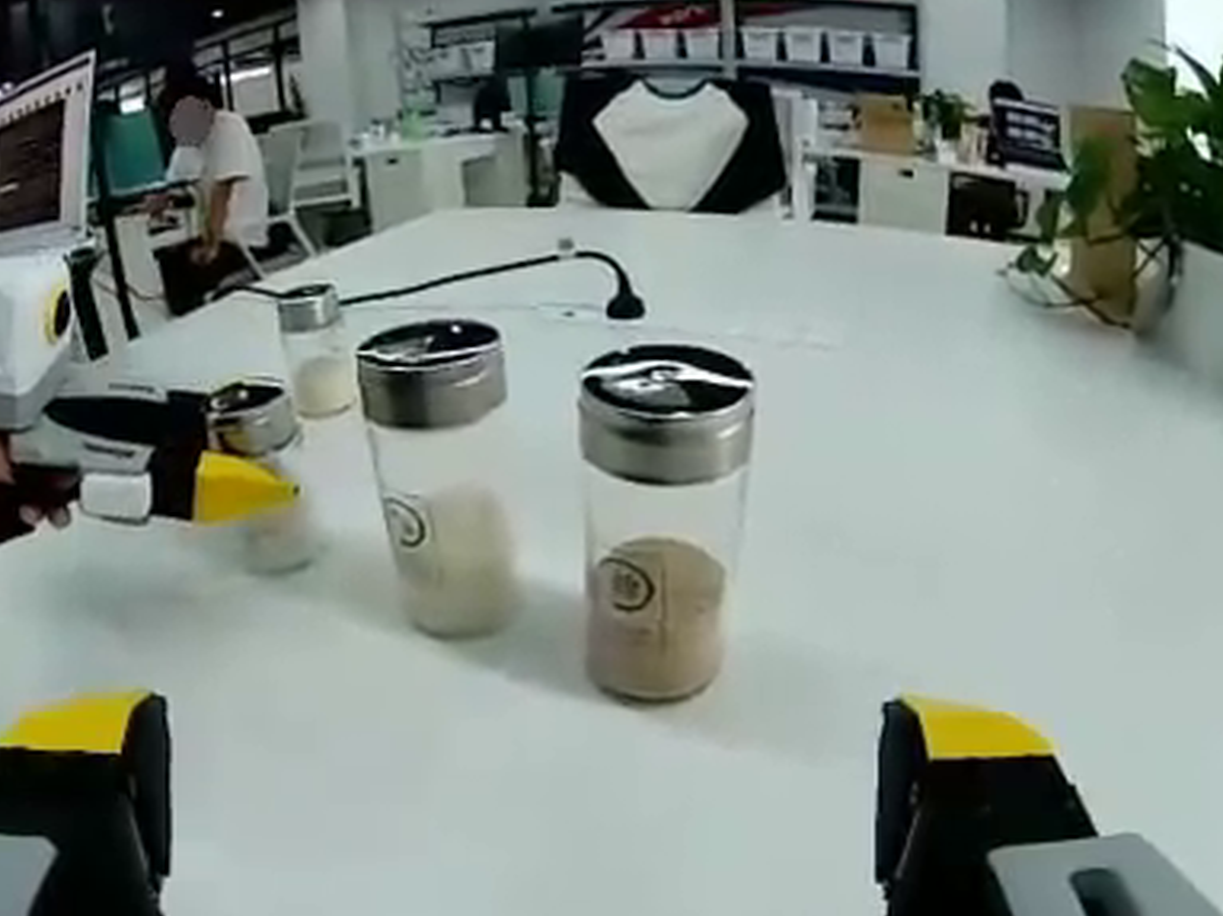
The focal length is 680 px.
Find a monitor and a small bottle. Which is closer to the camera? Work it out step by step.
Monitor: at (30, 132), depth ≈ 67.4 cm
Small bottle: at (668, 413), depth ≈ 17.9 cm
Compare the depths: 17.9 < 67.4
Answer: small bottle
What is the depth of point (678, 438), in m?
0.18
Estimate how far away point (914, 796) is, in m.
0.07
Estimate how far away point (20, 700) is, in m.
0.22
